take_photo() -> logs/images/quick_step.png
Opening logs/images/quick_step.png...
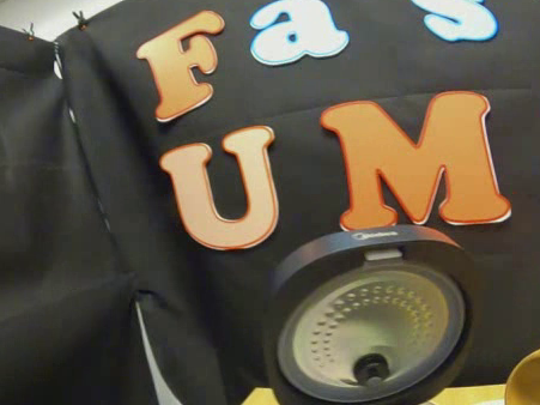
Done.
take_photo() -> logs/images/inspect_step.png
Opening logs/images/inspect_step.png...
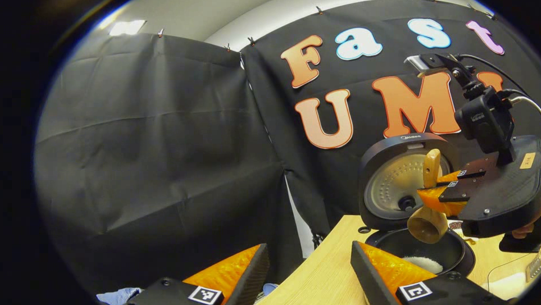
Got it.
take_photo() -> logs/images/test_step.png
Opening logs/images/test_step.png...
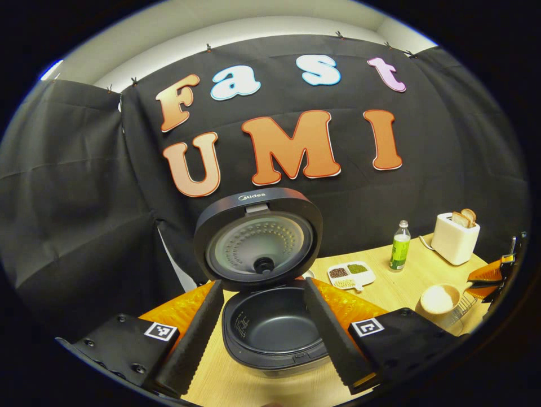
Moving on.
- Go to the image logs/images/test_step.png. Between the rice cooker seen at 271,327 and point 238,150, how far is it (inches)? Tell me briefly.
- Around 28.0 inches, point to point.
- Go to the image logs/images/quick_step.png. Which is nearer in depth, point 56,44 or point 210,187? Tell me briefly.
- Going with point 210,187.
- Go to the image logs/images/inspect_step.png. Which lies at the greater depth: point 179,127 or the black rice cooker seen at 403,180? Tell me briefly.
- Point 179,127 is the more distant one.
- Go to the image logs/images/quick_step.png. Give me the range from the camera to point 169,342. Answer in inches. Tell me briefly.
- Somewhere near 42.5 inches.
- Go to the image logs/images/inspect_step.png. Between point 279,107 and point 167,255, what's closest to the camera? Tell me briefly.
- Looks like point 167,255.
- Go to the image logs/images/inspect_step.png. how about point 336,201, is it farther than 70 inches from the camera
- no
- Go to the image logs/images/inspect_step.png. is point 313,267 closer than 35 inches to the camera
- yes
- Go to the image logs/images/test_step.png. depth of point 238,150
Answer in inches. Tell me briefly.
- Maybe 28.1 inches.
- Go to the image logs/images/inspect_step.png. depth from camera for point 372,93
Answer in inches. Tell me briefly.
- I'd estimate 26.5 inches.
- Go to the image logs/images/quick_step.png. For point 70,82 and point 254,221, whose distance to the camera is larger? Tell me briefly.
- Point 70,82 lies farther out.
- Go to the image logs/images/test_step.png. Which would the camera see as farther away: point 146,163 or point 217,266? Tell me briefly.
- Point 146,163 is the farther one.
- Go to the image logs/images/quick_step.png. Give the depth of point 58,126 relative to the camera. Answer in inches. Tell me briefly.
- 39.4 inches from the camera.
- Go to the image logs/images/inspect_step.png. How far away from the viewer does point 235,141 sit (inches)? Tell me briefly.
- Around 35.7 inches.
